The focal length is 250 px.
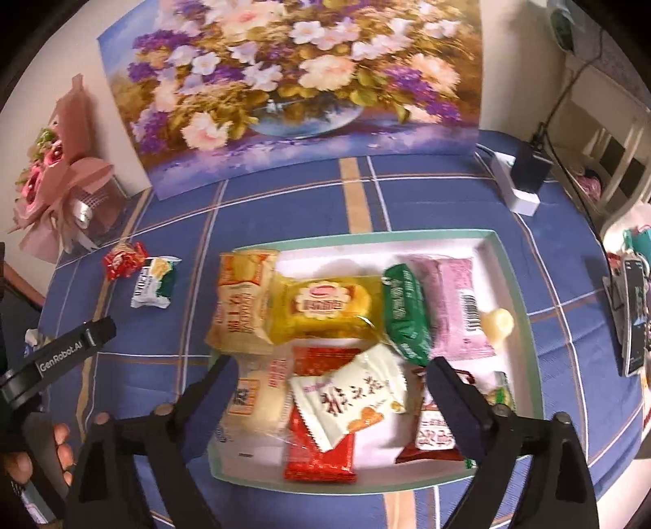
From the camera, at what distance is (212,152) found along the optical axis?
0.33m

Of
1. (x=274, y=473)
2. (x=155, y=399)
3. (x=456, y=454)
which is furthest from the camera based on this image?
(x=155, y=399)

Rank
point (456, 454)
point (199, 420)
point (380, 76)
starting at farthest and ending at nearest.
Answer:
point (380, 76) → point (456, 454) → point (199, 420)

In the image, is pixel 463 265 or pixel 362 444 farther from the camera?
pixel 463 265

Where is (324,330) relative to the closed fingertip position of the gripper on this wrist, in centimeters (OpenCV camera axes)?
(-0.5, 0.0, 7.4)

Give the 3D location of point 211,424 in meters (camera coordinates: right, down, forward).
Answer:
(-0.043, 0.050, 0.074)

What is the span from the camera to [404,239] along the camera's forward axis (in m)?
0.25

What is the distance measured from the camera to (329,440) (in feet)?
0.55

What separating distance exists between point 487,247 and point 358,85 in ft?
0.90

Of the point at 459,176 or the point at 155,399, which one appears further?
the point at 459,176

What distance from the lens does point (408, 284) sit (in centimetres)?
19.3

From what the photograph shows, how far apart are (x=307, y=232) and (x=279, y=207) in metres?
0.07

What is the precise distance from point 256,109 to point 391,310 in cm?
33.1

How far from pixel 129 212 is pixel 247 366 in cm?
48.7

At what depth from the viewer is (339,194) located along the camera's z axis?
319mm

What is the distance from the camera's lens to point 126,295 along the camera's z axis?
291 millimetres

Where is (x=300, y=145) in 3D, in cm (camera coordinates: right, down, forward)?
(-4.4, -21.6, 34.1)

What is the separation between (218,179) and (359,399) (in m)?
0.40

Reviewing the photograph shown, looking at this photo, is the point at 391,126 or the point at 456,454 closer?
the point at 456,454

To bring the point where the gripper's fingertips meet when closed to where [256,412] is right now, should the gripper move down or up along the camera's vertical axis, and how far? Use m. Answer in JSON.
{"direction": "down", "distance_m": 0.053}

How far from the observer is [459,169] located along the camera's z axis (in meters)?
0.33

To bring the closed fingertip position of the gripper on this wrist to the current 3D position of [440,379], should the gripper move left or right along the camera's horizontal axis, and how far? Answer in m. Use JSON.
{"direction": "right", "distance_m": 0.041}

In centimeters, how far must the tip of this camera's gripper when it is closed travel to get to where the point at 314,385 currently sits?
6.2

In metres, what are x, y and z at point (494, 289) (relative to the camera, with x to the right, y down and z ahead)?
(0.176, 0.003, 0.226)

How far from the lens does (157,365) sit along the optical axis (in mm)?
234

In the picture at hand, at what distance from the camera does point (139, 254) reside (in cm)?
30.0

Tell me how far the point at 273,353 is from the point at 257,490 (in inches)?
5.37
